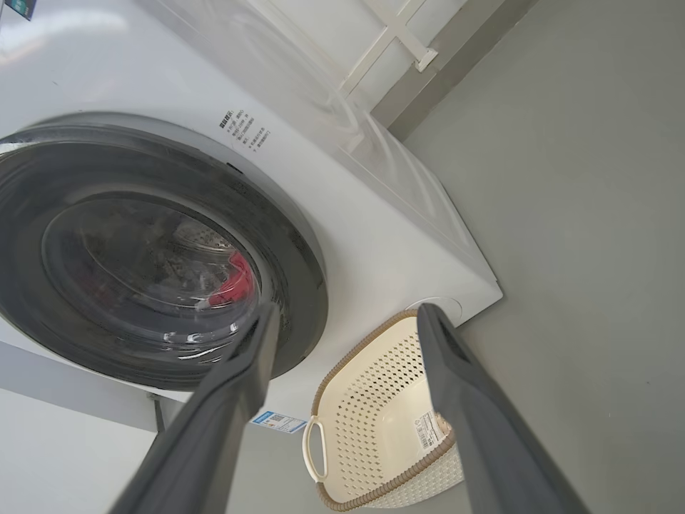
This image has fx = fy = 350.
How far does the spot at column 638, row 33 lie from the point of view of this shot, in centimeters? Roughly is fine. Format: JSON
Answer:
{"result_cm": 68}
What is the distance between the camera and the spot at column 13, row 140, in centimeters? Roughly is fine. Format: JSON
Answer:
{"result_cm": 34}
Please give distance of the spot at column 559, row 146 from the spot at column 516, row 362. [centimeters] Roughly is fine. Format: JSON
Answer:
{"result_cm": 44}
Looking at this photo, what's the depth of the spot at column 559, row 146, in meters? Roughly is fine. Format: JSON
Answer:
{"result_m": 0.70}
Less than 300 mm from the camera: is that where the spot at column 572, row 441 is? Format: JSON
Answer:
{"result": false}
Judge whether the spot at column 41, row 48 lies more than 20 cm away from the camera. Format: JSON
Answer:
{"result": true}
